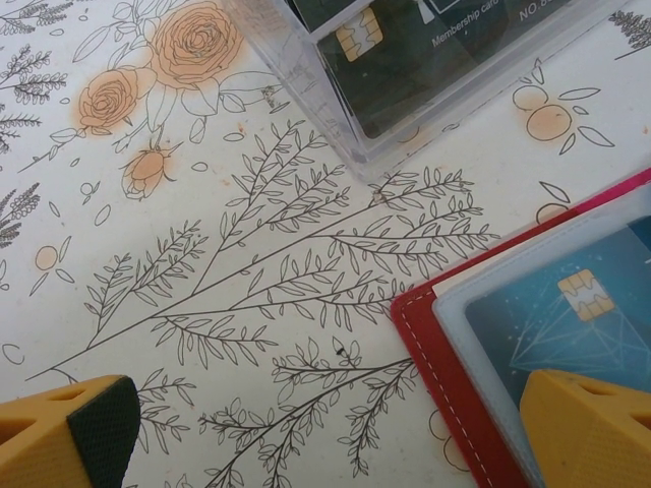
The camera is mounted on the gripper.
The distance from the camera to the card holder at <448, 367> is 10.7 centimeters.
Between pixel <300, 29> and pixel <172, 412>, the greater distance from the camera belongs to pixel <172, 412>.
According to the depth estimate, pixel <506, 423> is 9.8 centimeters from the camera.
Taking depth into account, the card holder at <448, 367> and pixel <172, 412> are 8.2 centimeters apart.
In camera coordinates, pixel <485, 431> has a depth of 10.1 centimeters.
